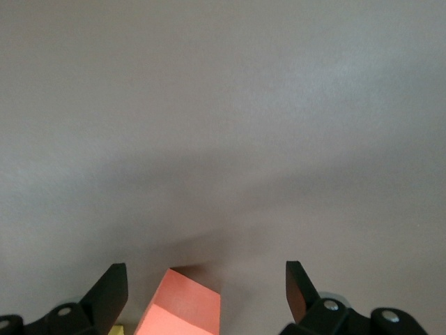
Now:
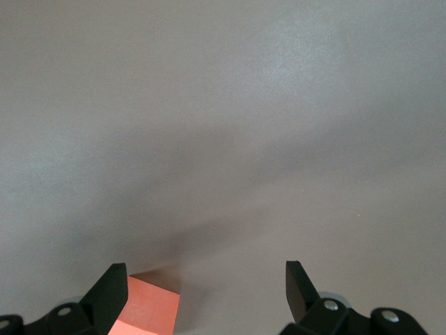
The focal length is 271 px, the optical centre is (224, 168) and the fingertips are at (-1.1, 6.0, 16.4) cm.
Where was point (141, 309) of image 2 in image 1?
[185, 303]
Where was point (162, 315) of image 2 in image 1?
[206, 311]
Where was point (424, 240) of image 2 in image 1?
out of view
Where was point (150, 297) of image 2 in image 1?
[193, 292]
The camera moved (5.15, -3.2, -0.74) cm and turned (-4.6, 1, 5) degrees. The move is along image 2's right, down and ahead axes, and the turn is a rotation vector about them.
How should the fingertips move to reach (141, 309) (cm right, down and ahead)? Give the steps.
Match in image 1: (185, 303)
Lens distortion: small
Corrected for the turn = (185, 303) rotated by (4.6, -1, -5) degrees = (192, 280)
Disparity in x = 192 - 141 = 51 px
Pixels from centre = 192 - 224 = -32 px
Depth = (focal length × move right - pixels from centre × move ahead) / disparity = (271 × 5.15 - (-32) × (-0.74)) / 51 = (1395.65 - 23.68) / 51 = 1371.97 / 51 = 26.9 cm
Right of the camera ≈ -8.3 cm
Down from the camera ≈ 14.2 cm
Offset = (right, down, depth) - fingertips = (-8.3, 14.2, 26.9) - (-1.1, 6.0, 16.4) = (-7.2, 8.2, 10.5) cm
Would closing now pinch that exact spot? no
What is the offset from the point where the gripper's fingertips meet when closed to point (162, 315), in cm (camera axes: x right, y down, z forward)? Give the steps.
Match in image 1: (206, 311)
Lens distortion: small
Corrected for the turn = (206, 311) rotated by (4.6, -1, -5) degrees = (213, 286)
Disparity in x = 213 - 162 = 51 px
Pixels from centre = 213 - 224 = -11 px
Depth = (focal length × move right - pixels from centre × move ahead) / disparity = (271 × 5.15 - (-11) × (-0.74)) / 51 = (1395.65 - 8.14) / 51 = 1387.51 / 51 = 27.2 cm
Right of the camera ≈ -6.4 cm
Down from the camera ≈ 14.8 cm
Offset = (right, down, depth) - fingertips = (-6.4, 14.8, 27.2) - (-1.1, 6.0, 16.4) = (-5.3, 8.8, 10.8) cm
Would closing now pinch that exact spot? no
